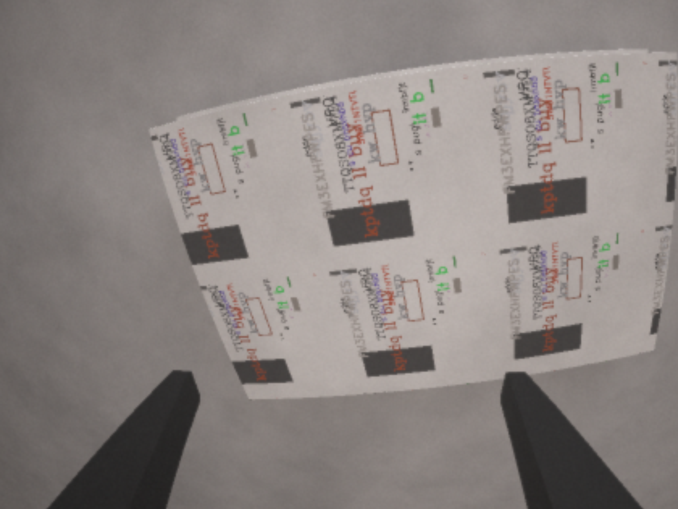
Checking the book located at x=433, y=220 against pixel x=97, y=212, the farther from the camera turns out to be pixel x=97, y=212.
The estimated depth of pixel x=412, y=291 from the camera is 15.2 centimeters.
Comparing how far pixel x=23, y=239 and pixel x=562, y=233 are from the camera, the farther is pixel x=23, y=239.
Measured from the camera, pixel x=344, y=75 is 14.2 centimeters away.
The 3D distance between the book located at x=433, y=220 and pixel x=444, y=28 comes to 6.2 centimeters.
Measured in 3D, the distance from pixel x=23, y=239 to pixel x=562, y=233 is 24.3 centimeters.
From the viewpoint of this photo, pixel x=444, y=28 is 13.0 centimeters away.
